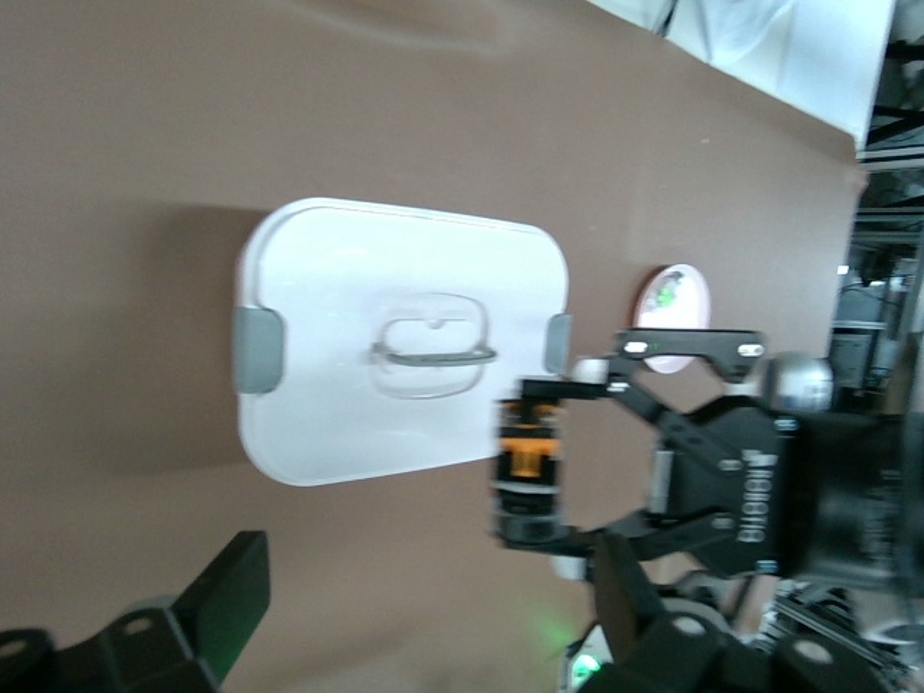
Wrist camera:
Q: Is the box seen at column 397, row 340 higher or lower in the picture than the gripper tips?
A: The box seen at column 397, row 340 is higher in the picture.
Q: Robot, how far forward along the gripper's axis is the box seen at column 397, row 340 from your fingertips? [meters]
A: The approach-axis offset between the TCP and the box seen at column 397, row 340 is 0.328 m.
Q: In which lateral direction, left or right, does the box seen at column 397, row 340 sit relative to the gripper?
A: Horizontally, the box seen at column 397, row 340 is offset from the gripper to the left.
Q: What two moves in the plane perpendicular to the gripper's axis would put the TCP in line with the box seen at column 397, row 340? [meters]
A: Aligning the claw with the box seen at column 397, row 340 in gripper coordinates takes 0.050 m left and 0.045 m up.
